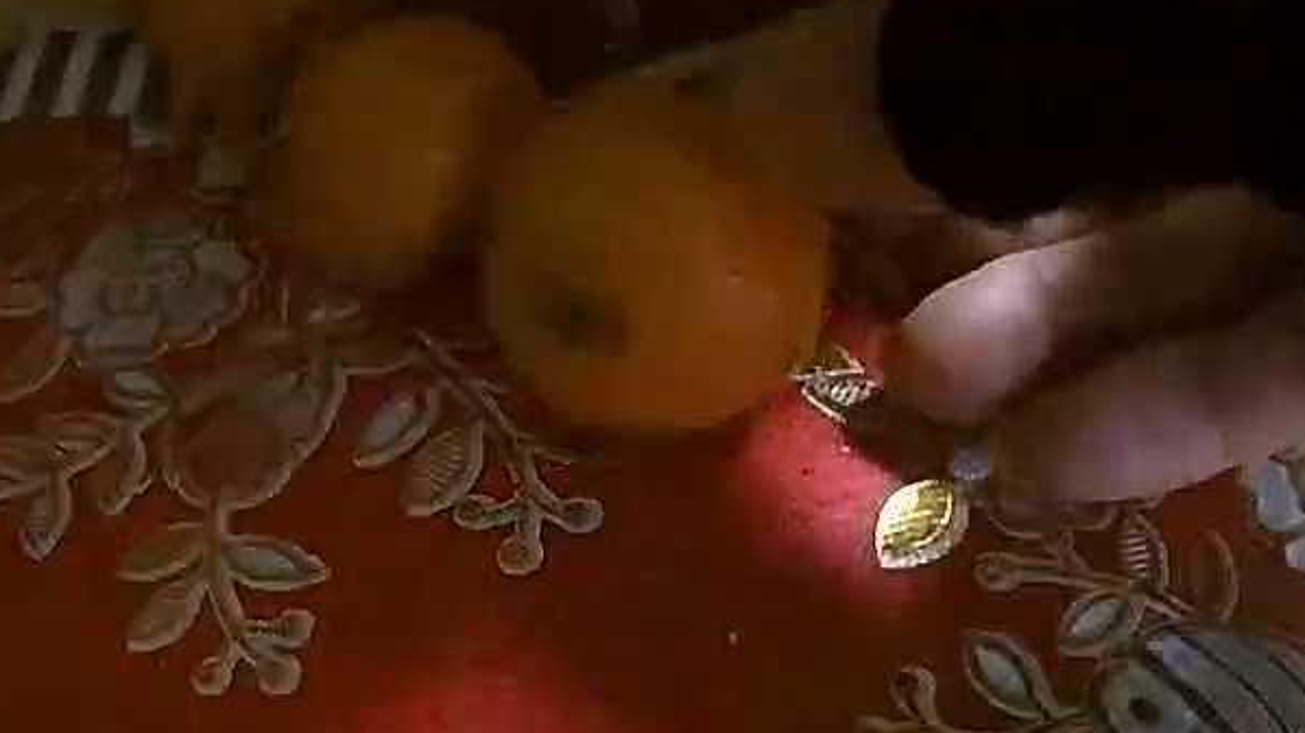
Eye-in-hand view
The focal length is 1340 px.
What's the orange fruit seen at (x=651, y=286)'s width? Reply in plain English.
About 3.3 centimetres, judging by the image.

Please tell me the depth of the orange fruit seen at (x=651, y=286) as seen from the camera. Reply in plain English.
I'd estimate 11.9 centimetres.

